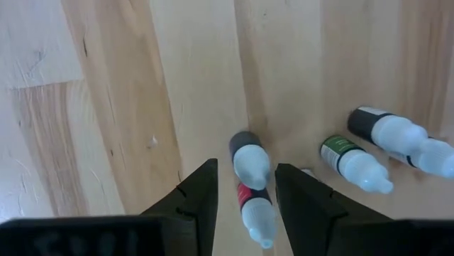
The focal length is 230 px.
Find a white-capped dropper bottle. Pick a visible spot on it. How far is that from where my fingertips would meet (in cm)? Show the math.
Where the fingertips would meet: pixel (250, 170), depth ≈ 11.0 cm
White-capped dropper bottle: pixel (355, 163), depth ≈ 11.3 cm
Ahead = object depth − fingertip depth = 11.3 − 11.0 = 0.3 cm
Right of the fingertips ≈ 5.3 cm
Down from the fingertips ≈ -0.2 cm
Straight-line distance = √(ahead² + right² + down²) = √(0.3² + 5.3² + (-0.2)²) = 5.3 cm
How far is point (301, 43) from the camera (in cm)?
12.6
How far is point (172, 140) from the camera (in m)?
0.14
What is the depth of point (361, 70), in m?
0.13
